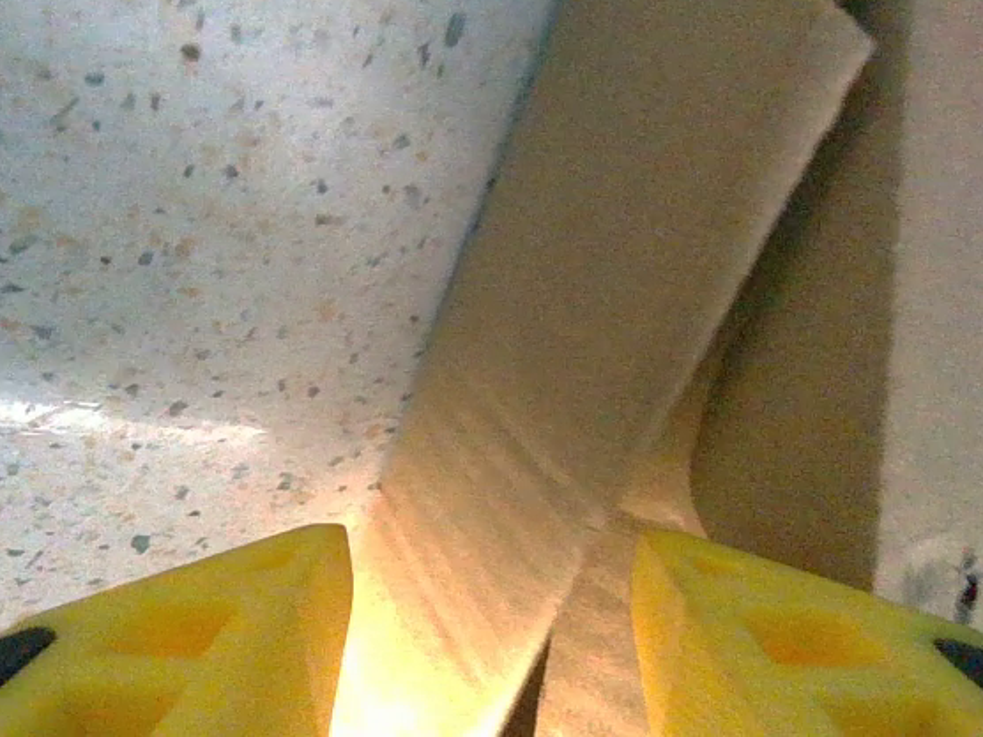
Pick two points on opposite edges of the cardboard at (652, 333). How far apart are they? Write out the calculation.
Real span ≈ 7.4 cm
Opposite edges: (462, 259), (883, 423)
Span in pixels = √((883 − 462)² + (423 − 259)²) = 452 px
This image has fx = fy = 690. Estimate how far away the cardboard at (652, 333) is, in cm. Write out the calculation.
Depth = focal length × real span ÷ span in pixels = 690 × 7.4 ÷ 452 = 11.3 cm
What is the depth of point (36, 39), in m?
0.082
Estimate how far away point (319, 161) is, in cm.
10.9
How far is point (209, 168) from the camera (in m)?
0.100
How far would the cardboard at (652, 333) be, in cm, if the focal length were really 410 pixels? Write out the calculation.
Depth = focal length × real span ÷ span in pixels = 410 × 7.4 ÷ 452 = 6.7 cm
